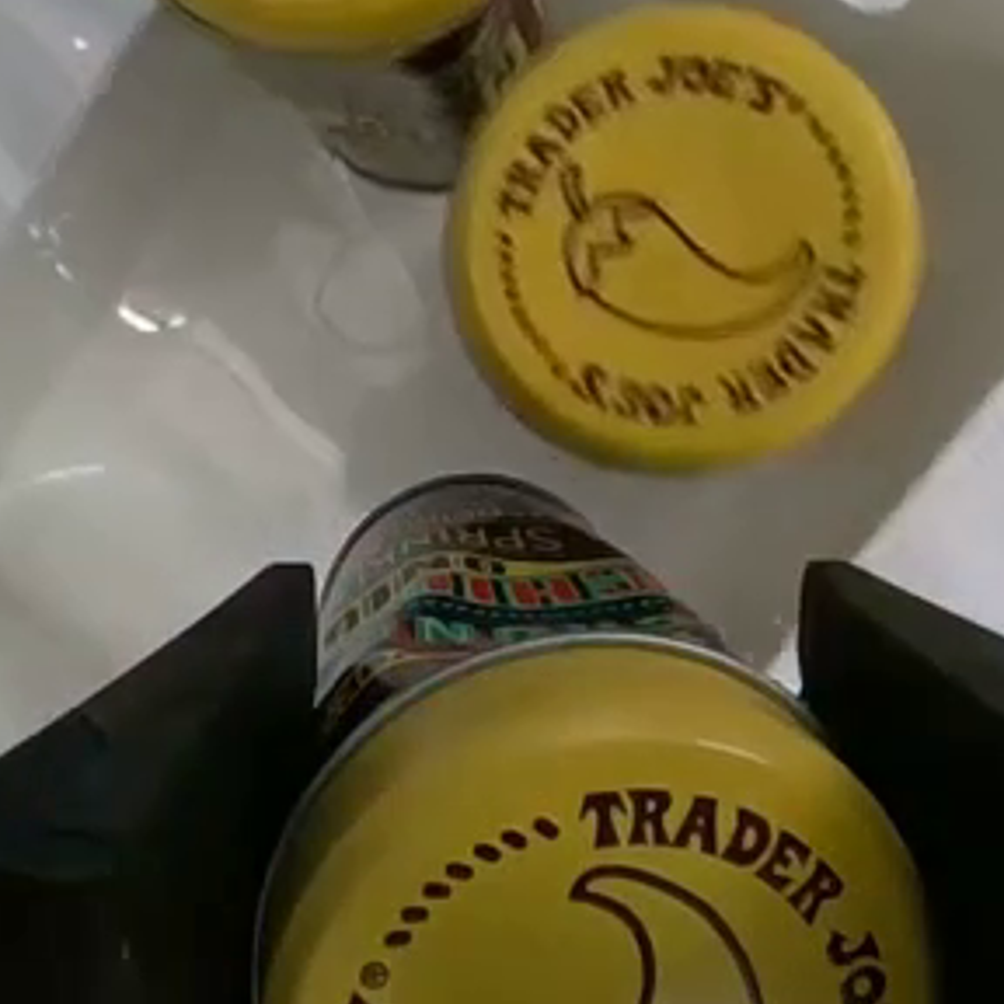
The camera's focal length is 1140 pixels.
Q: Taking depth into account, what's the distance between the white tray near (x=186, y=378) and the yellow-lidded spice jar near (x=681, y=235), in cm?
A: 14.4 centimeters
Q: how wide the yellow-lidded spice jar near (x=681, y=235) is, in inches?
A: 1.9 inches
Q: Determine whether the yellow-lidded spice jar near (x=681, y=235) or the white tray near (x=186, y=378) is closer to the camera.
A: The yellow-lidded spice jar
